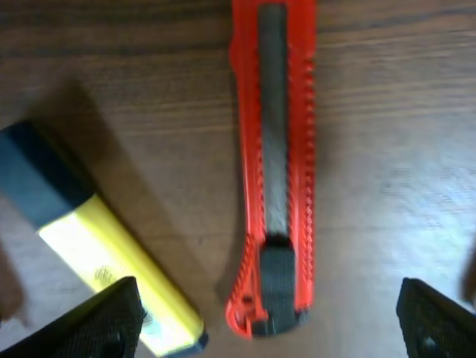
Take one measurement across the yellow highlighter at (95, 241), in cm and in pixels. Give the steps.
Physical size ≈ 2.5 cm
Endpoints: (69, 265), (118, 221)
Size in pixels = √((118 − 69)² + (265 − 221)²) = 66 px
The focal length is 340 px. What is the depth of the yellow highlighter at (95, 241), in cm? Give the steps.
Depth = focal length × physical size ÷ size in pixels = 340 × 2.5 ÷ 66 = 12.9 cm
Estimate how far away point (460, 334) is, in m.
0.066
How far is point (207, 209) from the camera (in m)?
0.132
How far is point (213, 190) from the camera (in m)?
0.129
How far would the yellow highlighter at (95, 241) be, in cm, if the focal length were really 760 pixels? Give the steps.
Depth = focal length × physical size ÷ size in pixels = 760 × 2.5 ÷ 66 = 28.8 cm
